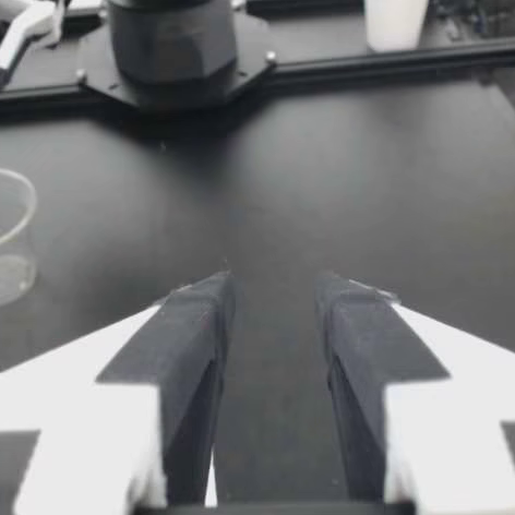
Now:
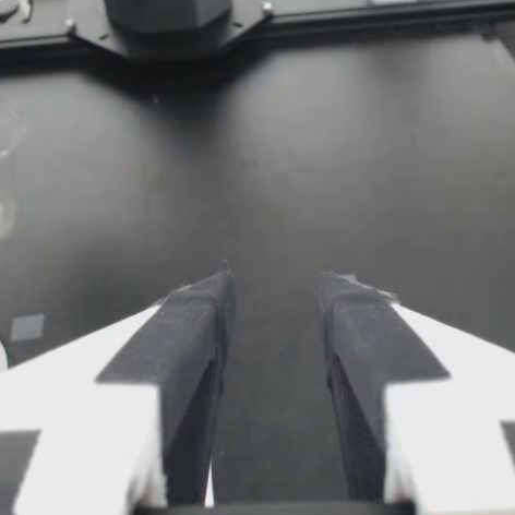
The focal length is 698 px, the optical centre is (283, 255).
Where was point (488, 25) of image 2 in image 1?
[486, 72]
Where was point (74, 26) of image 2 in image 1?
[85, 76]
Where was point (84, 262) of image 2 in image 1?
[96, 305]
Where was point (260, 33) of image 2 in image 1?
[264, 81]
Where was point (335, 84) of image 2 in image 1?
[338, 129]
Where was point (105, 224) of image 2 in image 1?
[116, 267]
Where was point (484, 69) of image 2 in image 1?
[482, 113]
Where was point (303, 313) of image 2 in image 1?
[311, 353]
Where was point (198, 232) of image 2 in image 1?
[206, 275]
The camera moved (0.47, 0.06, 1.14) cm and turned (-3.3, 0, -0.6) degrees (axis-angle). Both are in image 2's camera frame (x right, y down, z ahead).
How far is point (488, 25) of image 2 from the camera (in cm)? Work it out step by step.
In image 1: (486, 72)
Lens distortion: small
With the camera's turn undone = (486, 72) rotated by (3.3, 0, 0.6) degrees = (492, 31)
Disparity in y = 31 − 25 = 6 px, too small to triangulate
Depth by eye ≈ 68.9 cm
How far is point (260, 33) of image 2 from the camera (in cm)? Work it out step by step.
In image 1: (264, 81)
Lens distortion: small
With the camera's turn undone = (264, 81) rotated by (3.3, 0, 0.6) degrees = (266, 37)
Disparity in x = 266 − 260 = 6 px, too small to triangulate
Depth by eye ≈ 66.0 cm
